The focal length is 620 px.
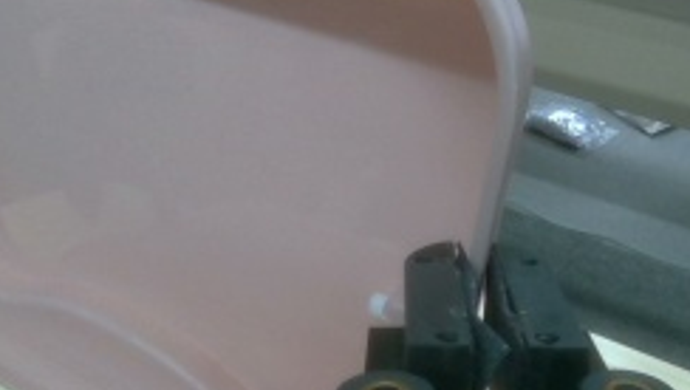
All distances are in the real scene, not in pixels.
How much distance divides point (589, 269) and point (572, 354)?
146.8 cm

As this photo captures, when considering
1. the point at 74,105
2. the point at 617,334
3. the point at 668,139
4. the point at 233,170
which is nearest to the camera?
the point at 233,170

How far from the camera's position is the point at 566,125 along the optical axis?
194.5cm

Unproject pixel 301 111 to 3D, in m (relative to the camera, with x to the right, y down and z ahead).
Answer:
(-0.011, -0.022, 0.173)

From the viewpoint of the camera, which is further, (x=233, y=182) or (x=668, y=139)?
(x=668, y=139)

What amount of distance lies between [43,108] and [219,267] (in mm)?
82

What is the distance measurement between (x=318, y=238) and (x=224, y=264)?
35 mm

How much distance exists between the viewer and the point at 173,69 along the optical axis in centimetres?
19.2

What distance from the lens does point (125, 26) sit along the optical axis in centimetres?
19.7

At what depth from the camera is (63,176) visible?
0.719 feet

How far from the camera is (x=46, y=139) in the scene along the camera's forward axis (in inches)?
8.65

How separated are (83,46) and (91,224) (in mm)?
58

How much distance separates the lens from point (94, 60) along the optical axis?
0.672 feet

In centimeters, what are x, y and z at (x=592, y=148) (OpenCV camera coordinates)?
(79.4, -15.0, 191.7)

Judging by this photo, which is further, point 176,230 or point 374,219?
point 176,230

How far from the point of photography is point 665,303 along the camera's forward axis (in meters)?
1.320

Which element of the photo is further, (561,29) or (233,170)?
(561,29)

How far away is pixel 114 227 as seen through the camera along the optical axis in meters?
0.212

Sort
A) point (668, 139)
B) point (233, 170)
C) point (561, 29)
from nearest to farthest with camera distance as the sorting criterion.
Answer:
point (233, 170)
point (561, 29)
point (668, 139)

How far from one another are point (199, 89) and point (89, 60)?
0.043m

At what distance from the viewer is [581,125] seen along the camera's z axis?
1.968 metres

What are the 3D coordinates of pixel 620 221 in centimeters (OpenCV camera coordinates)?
(73.9, 7.1, 157.8)

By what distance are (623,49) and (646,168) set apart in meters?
0.583
